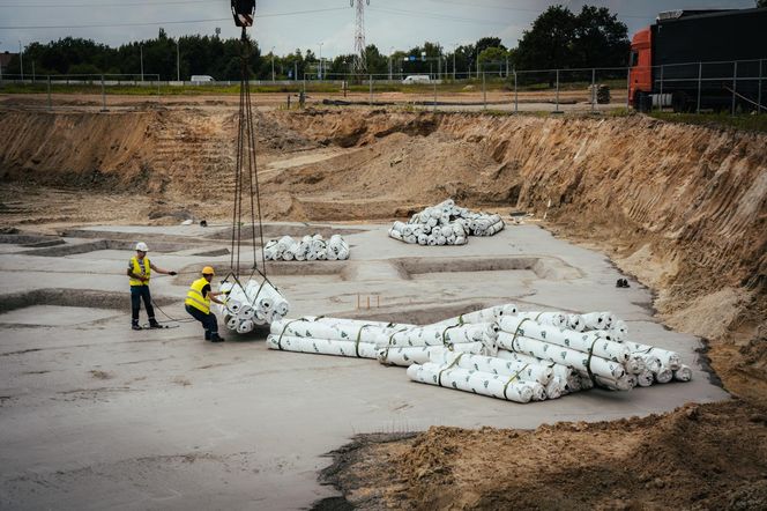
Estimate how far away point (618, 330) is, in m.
14.875
